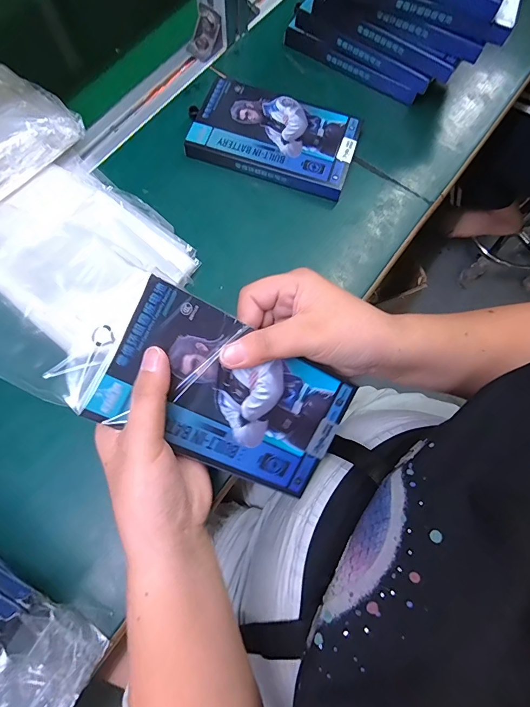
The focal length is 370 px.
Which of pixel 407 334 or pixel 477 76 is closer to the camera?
pixel 407 334

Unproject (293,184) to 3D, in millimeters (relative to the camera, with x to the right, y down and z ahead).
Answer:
(29, -171, 371)

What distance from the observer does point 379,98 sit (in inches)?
16.71

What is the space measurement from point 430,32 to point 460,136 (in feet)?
0.336

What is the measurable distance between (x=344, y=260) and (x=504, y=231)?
0.924m

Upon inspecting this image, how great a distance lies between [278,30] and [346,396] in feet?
1.448

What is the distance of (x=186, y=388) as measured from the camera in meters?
0.233

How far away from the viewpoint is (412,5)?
34.8 centimetres

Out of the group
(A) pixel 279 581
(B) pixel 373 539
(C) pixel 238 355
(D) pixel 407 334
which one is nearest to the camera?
(B) pixel 373 539

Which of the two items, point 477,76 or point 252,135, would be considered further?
point 477,76

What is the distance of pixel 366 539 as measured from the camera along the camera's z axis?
19.5cm

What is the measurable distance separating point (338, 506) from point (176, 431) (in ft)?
0.568

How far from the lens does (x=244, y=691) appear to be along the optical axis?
0.224m

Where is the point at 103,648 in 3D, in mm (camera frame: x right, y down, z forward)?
(-116, 211, 263)

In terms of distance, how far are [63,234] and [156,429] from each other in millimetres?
237

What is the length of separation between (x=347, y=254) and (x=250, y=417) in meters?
0.203

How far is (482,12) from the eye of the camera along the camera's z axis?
33.4 centimetres

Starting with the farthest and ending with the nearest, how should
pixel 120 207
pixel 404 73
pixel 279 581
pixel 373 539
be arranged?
pixel 404 73, pixel 120 207, pixel 279 581, pixel 373 539

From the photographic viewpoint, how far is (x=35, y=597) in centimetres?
25.5

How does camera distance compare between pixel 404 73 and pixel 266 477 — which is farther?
pixel 404 73

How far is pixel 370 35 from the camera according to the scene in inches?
15.08

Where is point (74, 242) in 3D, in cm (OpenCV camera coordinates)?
(-17.5, -10.2, 33.6)

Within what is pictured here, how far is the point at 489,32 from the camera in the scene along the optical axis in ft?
1.138
